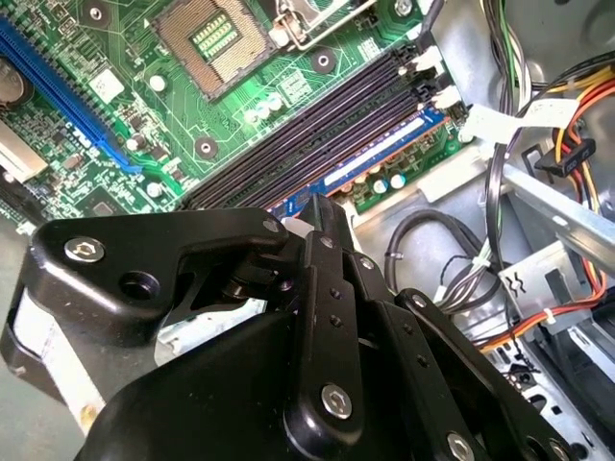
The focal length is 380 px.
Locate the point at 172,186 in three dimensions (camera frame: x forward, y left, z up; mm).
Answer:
(211, 74, 24)

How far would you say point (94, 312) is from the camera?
0.218 feet

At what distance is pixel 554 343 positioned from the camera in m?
0.23

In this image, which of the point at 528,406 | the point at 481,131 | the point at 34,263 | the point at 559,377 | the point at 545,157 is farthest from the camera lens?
the point at 559,377

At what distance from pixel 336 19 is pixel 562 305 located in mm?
187

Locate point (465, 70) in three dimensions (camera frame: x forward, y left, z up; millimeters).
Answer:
(198, -84, 84)

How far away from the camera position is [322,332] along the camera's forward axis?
0.08 m

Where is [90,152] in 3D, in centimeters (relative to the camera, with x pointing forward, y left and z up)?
(20.0, 11.4, 4.1)

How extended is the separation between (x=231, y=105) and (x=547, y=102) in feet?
0.48

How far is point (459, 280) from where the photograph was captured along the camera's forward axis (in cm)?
20.7

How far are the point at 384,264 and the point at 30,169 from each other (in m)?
0.20

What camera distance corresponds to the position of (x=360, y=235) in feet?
0.79

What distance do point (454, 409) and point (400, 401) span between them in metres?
0.01

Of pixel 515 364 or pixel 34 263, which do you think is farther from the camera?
pixel 515 364

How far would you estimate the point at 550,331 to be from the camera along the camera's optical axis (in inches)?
8.45

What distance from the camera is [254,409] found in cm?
6.3

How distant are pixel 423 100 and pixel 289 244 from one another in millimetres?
110

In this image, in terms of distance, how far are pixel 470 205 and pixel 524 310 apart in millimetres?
70

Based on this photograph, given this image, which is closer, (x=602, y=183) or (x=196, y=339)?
(x=602, y=183)

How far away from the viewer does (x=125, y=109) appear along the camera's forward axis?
191mm

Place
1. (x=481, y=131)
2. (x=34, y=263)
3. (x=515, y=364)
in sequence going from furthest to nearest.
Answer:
(x=515, y=364) → (x=481, y=131) → (x=34, y=263)

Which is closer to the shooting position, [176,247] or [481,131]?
[176,247]

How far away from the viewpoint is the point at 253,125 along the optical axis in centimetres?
19.8
